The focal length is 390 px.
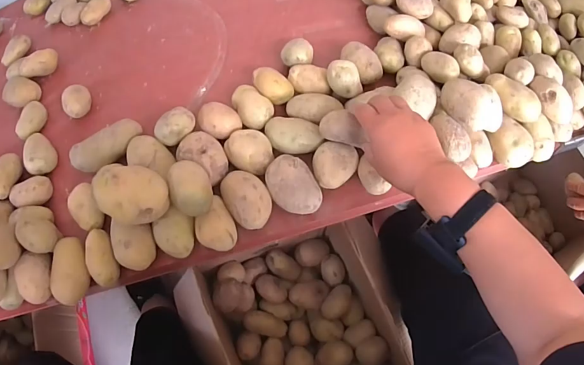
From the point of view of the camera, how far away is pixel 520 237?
1.042ft

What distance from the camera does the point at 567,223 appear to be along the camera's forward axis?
85.7 cm

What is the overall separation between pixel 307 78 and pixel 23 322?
0.860 metres

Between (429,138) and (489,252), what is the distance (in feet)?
0.457

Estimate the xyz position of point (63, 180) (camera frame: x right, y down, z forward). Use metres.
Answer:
(-0.349, -0.010, 0.528)

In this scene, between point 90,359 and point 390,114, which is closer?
point 390,114

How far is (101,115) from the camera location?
0.576m

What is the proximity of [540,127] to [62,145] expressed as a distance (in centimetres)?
76.0

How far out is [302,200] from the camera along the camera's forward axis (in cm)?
48.1

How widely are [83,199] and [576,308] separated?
0.573 m

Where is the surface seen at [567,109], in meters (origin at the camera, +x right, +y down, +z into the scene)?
(0.429, -0.123, 0.495)

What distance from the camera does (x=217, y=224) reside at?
0.462 metres

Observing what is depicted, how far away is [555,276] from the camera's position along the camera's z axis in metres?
0.292

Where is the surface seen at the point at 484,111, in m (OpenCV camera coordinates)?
(0.260, -0.100, 0.481)

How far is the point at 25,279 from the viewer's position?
403mm

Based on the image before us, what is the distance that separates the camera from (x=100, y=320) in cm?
81.6

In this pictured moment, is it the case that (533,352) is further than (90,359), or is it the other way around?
(90,359)

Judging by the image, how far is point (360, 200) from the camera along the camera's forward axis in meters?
0.531

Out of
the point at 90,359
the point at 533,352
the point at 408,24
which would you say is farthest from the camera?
the point at 90,359

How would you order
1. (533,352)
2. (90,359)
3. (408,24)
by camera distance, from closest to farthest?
(533,352), (408,24), (90,359)

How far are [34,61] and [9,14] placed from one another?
1.039 feet

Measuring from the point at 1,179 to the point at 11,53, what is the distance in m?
0.321

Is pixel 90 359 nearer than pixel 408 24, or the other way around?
pixel 408 24
